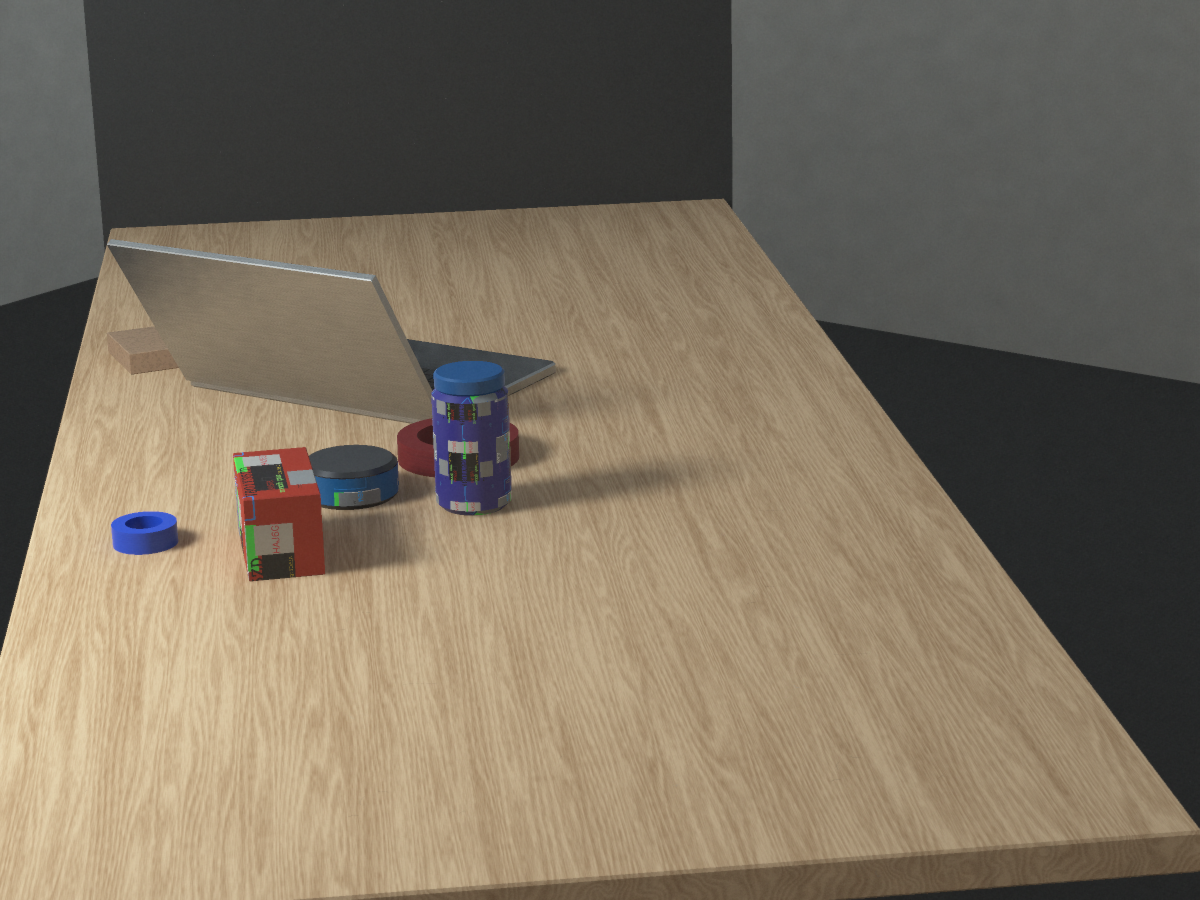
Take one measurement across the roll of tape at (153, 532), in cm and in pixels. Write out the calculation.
True span ≈ 5.5 cm
Edges: (112, 536), (177, 530)
Span in pixels = √((177 - 112)² + (536 - 530)²) = 65 px
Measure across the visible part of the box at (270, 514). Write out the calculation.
True span ≈ 6.7 cm
Edges: (237, 517), (320, 510)
Span in pixels = √((320 - 237)² + (517 - 510)²) = 83 px
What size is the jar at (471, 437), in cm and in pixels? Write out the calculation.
True span ≈ 13.3 cm
Edges: (468, 361), (475, 514)
Span in pixels = √((475 - 468)² + (514 - 361)²) = 153 px
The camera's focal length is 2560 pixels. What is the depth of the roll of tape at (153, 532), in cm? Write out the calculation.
Distance from the camera = focal length × true span / span in pixels = 2560 × 5.5 / 65 = 216.6 cm
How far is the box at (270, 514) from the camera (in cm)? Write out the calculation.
Distance from the camera = focal length × true span / span in pixels = 2560 × 6.7 / 83 = 206.7 cm
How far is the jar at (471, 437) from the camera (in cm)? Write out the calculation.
Distance from the camera = focal length × true span / span in pixels = 2560 × 13.3 / 153 = 222.5 cm
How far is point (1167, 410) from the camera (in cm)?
535.6
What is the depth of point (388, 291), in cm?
295.8
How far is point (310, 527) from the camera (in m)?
2.087
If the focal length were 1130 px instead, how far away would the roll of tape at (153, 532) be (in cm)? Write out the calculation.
Distance from the camera = focal length × true span / span in pixels = 1130 × 5.5 / 65 = 95.6 cm
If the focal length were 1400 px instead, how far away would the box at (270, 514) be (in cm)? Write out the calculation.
Distance from the camera = focal length × true span / span in pixels = 1400 × 6.7 / 83 = 113.0 cm
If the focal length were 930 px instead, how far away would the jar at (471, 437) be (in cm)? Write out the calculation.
Distance from the camera = focal length × true span / span in pixels = 930 × 13.3 / 153 = 80.8 cm
